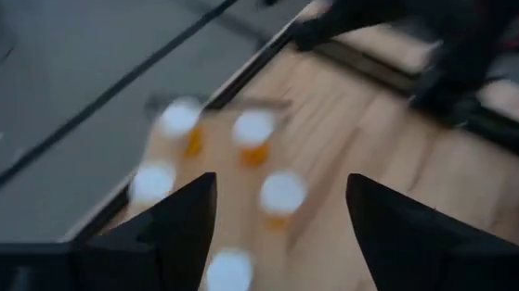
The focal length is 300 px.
Does the TCP fall short of the white cap @ [283, 192] after 13 in along its heading? Answer in JSON. -> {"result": false}
